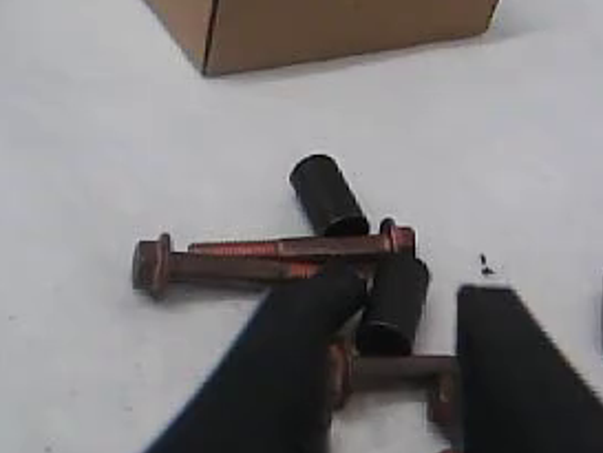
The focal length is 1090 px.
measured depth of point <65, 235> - 353 mm
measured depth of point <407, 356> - 330 mm
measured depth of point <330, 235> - 365 mm
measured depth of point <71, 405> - 307 mm
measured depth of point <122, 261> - 349 mm
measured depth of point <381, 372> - 320 mm
